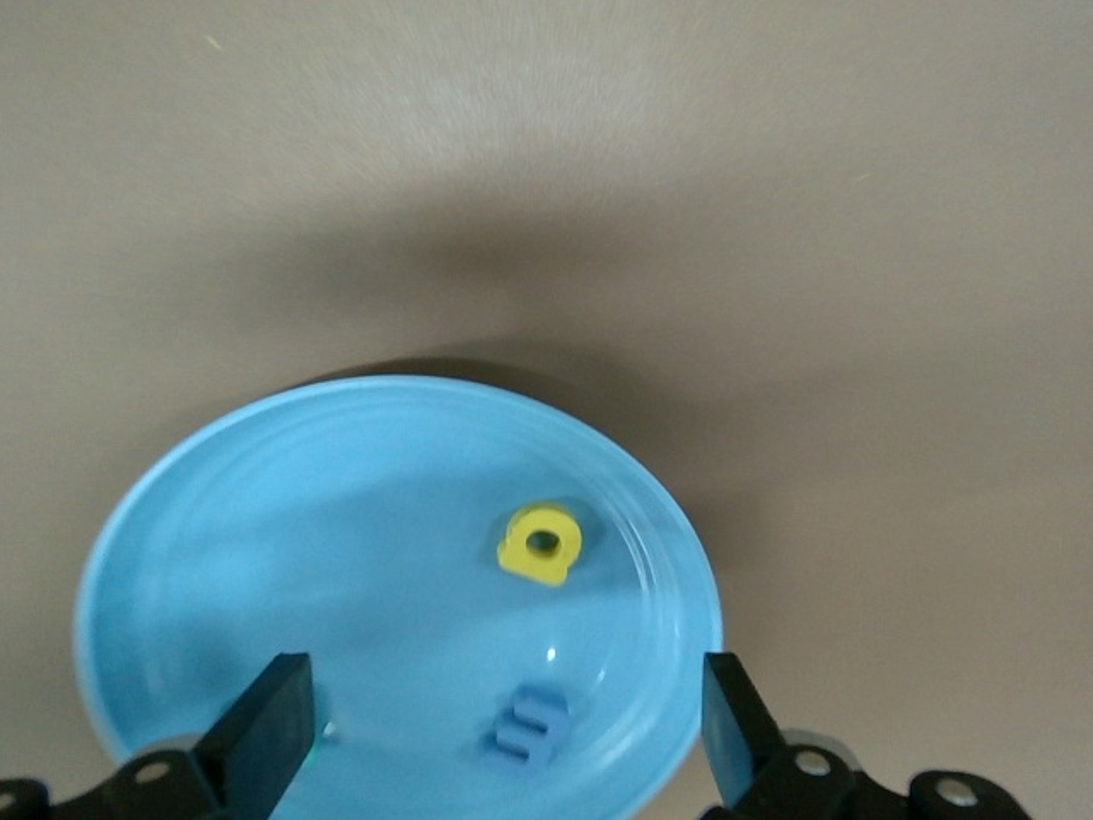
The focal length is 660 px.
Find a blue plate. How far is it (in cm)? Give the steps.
Location: (258, 547)
Edge pixels: (79, 598), (718, 598)
Apparent span = 718 - 79 = 639 px
Physical span ≈ 18.9 cm
Depth = focal length × physical span / apparent span = 660 × 18.9 / 639 = 19.5 cm
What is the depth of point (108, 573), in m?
0.192
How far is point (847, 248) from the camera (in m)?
0.198
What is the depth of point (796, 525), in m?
0.230
